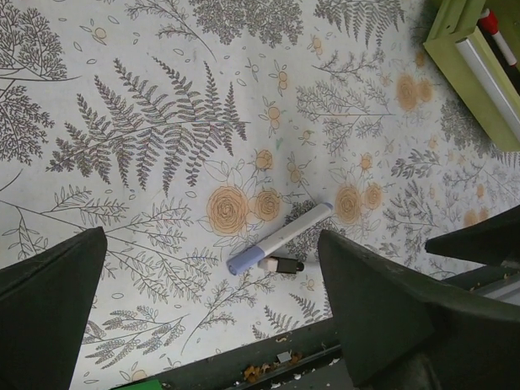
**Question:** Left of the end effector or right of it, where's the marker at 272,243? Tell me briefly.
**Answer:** Relative to the gripper, the marker at 272,243 is on the right.

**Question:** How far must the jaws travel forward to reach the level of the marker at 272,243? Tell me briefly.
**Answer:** The gripper's remaining advance to be level with the marker at 272,243 is 8.2 cm.

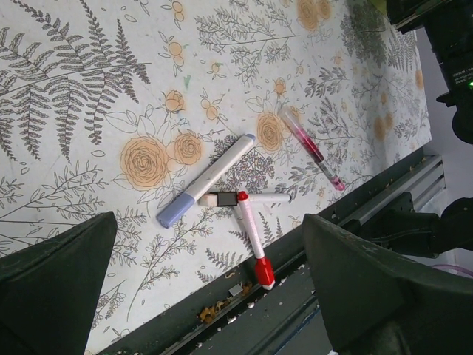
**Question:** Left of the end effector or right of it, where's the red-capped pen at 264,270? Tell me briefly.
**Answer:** Relative to the gripper, the red-capped pen at 264,270 is on the right.

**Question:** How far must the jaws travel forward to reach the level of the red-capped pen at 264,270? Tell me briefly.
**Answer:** The gripper's remaining advance to be level with the red-capped pen at 264,270 is 5.0 cm.

